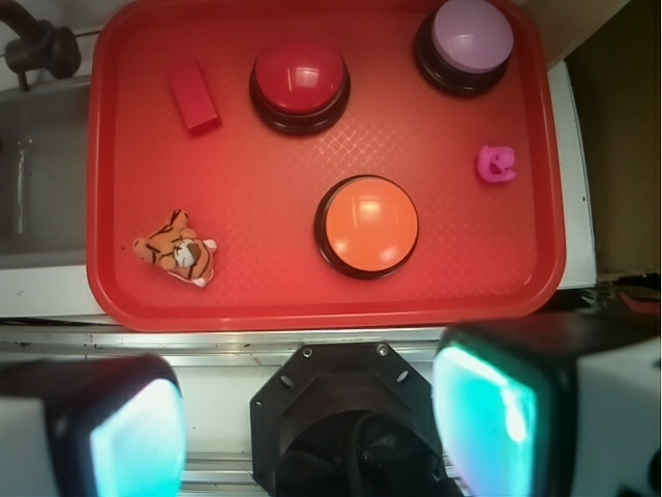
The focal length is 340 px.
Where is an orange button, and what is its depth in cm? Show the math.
Location: (368, 224)
Edge pixels: (314, 227), (418, 227)
Apparent size = 418 - 314 = 104 px
Physical size ≈ 7.8 cm
Distance from the camera = focal length * physical size / apparent size = 340 * 7.8 / 104 = 25.5 cm
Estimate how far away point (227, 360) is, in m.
0.274
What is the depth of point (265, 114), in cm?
27.6
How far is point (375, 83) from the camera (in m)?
0.292
